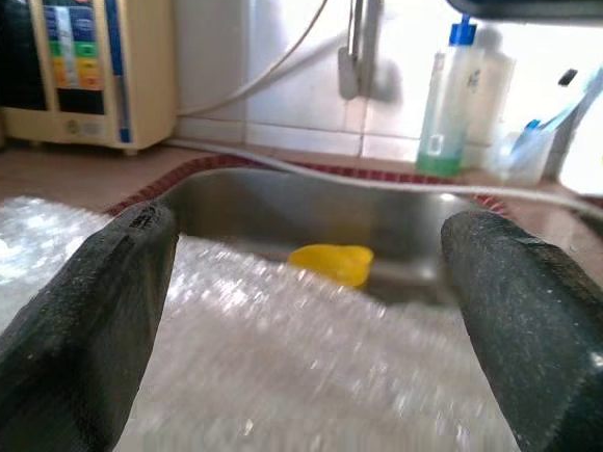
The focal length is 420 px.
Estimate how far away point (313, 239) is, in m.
0.616
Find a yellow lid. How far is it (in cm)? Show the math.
Location: (332, 264)
Edges: (294, 252), (371, 270)
Size in the image = √((371 − 294)² + (270 − 252)²) = 79 px
Actual size ≈ 10.5 cm
Depth = focal length × actual size / size in the image = 420 × 10.5 / 79 = 55.8 cm
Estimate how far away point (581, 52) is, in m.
0.524
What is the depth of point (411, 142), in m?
0.629
